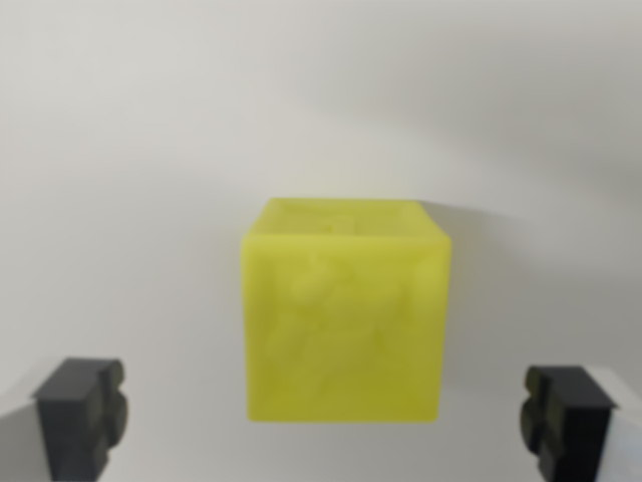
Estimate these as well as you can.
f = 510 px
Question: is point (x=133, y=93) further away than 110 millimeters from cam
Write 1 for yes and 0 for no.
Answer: 1

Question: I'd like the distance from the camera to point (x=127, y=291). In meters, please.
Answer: Relative to the camera, point (x=127, y=291) sits at a depth of 0.187 meters.

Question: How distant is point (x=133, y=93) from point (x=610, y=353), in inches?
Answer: Between point (x=610, y=353) and point (x=133, y=93), the distance is 7.6 inches.

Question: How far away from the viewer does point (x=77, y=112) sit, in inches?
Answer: The distance between the lens and point (x=77, y=112) is 6.7 inches.

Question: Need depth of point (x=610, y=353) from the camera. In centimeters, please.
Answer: From the lens, point (x=610, y=353) is about 19.2 centimeters away.

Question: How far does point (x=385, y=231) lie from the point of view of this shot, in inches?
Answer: Seen from the camera, point (x=385, y=231) lies at a depth of 5.5 inches.

